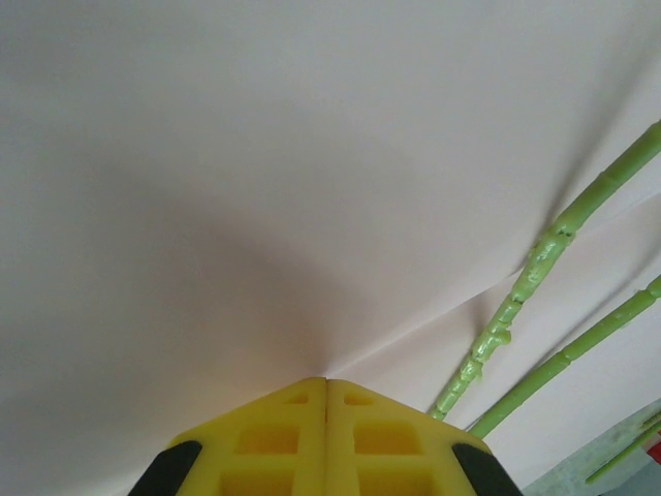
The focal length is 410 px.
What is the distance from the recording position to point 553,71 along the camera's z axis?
0.081m

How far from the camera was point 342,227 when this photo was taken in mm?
82

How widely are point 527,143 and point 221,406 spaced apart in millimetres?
95

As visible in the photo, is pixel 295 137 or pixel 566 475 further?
pixel 566 475

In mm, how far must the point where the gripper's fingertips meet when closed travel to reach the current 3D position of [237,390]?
22

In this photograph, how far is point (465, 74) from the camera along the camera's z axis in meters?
0.073

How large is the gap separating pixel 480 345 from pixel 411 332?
0.95 inches

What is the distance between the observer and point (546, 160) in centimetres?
9.6

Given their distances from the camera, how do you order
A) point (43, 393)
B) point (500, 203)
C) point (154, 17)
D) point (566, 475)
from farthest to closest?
point (566, 475) > point (500, 203) > point (43, 393) > point (154, 17)

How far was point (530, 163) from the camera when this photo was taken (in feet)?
0.310

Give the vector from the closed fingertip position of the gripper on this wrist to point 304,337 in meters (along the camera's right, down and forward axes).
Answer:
(-0.005, -0.014, 0.003)

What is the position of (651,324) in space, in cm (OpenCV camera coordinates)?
(16.2, 3.6, 19.8)

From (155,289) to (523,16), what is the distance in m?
0.081

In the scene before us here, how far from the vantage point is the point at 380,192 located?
0.081 meters

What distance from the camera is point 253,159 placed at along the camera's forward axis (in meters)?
0.066

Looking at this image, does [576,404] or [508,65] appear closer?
[508,65]

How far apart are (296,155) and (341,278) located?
0.106ft

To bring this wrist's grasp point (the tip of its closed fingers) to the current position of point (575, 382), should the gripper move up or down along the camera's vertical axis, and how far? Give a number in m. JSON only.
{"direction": "down", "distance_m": 0.032}

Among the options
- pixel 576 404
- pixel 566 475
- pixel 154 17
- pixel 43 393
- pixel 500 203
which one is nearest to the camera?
pixel 154 17

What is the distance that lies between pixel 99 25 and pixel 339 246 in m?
0.054

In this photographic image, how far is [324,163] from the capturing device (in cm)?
7.2

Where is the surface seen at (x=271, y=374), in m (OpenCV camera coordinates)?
(-0.013, 0.030, 0.100)

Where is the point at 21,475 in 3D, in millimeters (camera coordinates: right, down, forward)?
(-64, 47, 85)

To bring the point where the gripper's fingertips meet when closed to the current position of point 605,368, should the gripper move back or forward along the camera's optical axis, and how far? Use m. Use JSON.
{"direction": "forward", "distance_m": 0.118}

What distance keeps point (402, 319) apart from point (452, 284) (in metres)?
0.017

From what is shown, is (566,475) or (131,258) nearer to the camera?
(131,258)

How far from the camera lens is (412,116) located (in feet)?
0.242
